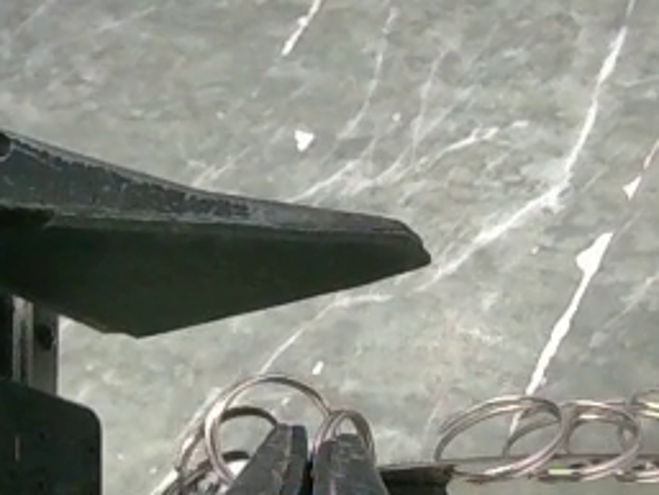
Prompt: Tell me the distance between the camera and the point at (634, 214).
A) 84.7 cm B) 162.5 cm C) 44.1 cm
Response: C

Prompt: Tell me the distance between the camera and the point at (473, 457).
A) 41.9 cm B) 85.4 cm
Response: A

Prompt: Tell me the distance between the camera and the point at (626, 337).
A) 41.6 cm B) 25.1 cm C) 15.1 cm
Response: A

